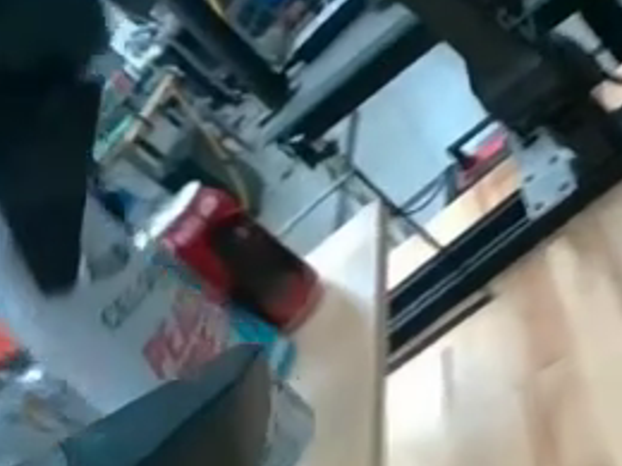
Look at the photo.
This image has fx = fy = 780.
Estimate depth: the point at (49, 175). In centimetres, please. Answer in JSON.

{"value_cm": 28}

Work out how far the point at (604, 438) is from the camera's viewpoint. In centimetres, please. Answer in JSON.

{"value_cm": 48}

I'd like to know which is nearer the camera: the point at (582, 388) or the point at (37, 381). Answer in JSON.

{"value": "point at (37, 381)"}

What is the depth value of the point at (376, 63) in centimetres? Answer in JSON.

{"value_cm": 105}

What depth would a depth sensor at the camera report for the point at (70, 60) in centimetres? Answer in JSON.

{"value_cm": 25}

